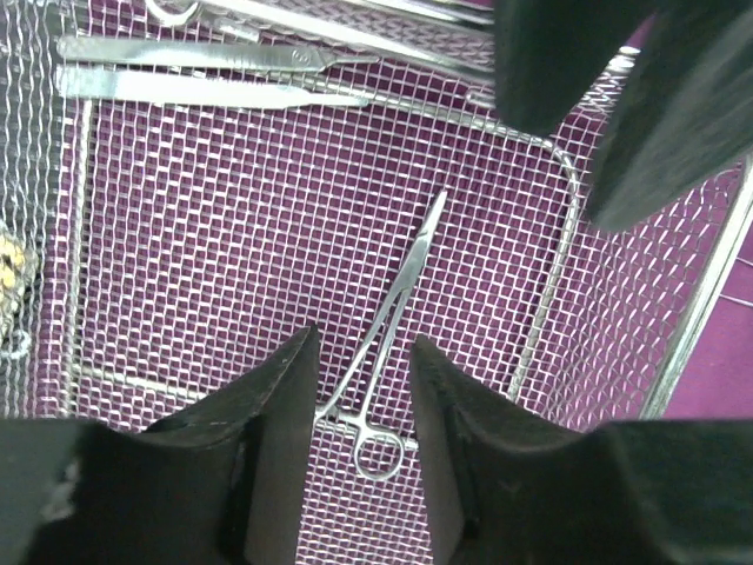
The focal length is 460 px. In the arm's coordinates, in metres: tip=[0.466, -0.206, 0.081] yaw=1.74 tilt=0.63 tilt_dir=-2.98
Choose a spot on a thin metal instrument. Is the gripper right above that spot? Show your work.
Thin metal instrument: pixel (92, 50)
Spot straight below the gripper: (364, 295)
Offset right in the image: about -0.107 m
Offset up in the image: about 0.102 m
Image right, in the arm's axes = (cos(yaw), sin(yaw)) = (cos(1.74), sin(1.74)) = (-0.168, 0.986)
Image up, in the arm's axes = (-sin(yaw), cos(yaw)) = (-0.986, -0.168)
Move = offset right * image right + offset up * image up = -0.107 * (-0.168, 0.986) + 0.102 * (-0.986, -0.168) = (-0.083, -0.123) m
Target = tip + move = (0.466, -0.206) + (-0.083, -0.123) = (0.383, -0.329) m
Distance to move = sqrt((-0.083)^2 + (-0.123)^2) = 0.148 m
Lined up (within 0.02 m)? 0.148 >= 0.02, so no
